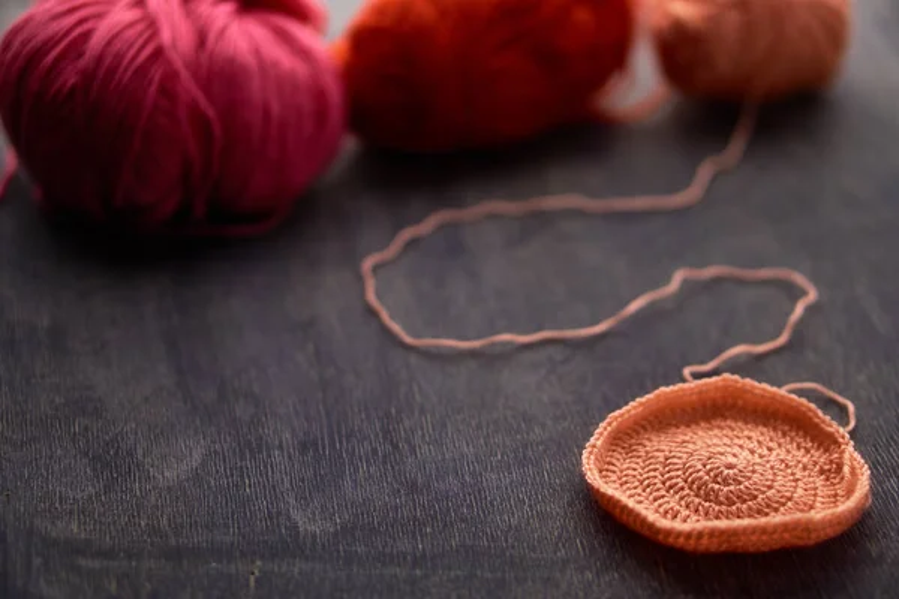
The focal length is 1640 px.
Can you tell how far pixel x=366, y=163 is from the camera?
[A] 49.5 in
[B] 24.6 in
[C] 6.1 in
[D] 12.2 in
B
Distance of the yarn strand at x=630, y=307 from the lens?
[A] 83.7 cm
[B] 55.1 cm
B
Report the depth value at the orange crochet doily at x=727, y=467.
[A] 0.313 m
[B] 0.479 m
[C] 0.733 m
B
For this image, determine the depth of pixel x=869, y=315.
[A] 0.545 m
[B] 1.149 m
A
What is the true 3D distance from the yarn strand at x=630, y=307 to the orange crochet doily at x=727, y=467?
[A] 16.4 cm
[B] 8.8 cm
B
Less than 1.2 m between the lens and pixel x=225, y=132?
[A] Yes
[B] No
A
